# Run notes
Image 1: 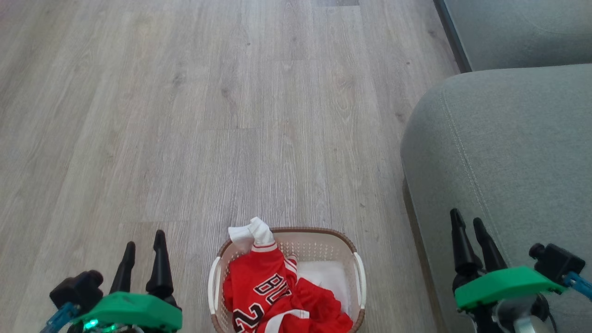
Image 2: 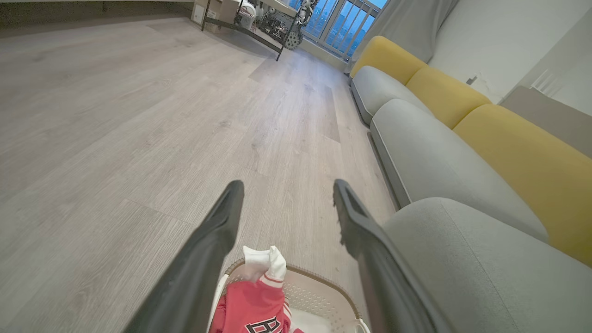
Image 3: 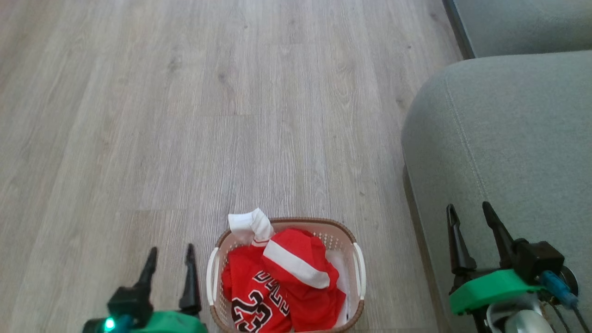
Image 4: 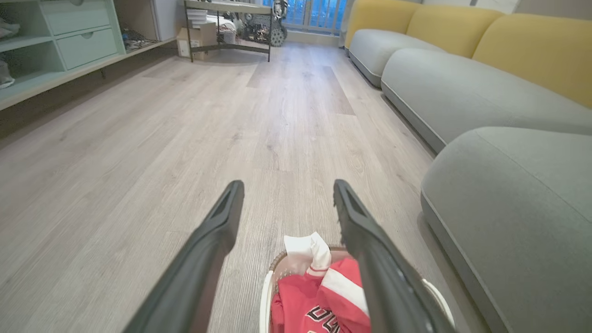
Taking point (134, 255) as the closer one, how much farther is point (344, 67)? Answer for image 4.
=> 1807 mm
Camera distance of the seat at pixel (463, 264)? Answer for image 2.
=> 477 mm
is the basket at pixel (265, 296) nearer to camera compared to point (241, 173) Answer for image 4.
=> yep
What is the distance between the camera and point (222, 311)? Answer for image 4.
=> 474 mm
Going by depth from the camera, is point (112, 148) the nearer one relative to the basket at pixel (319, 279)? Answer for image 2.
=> nope
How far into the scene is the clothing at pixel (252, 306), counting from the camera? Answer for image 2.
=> 433 mm
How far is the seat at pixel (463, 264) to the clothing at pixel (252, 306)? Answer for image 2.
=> 456 mm
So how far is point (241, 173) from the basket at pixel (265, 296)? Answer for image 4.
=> 535 mm
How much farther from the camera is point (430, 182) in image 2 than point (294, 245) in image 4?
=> 535 mm
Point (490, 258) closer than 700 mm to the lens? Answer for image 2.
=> yep
